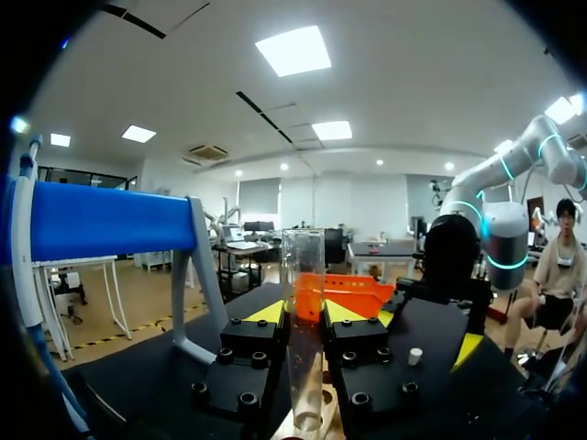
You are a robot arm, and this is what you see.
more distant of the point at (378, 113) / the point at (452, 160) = point at (452, 160)
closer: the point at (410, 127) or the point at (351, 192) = point at (410, 127)
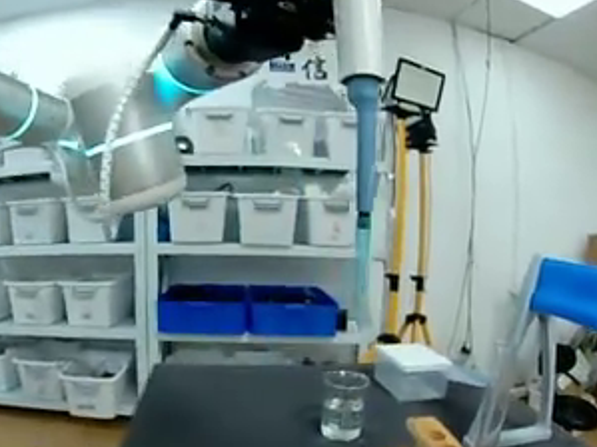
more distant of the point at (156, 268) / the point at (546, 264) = point at (156, 268)
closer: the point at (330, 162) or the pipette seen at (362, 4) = pipette seen at (362, 4)
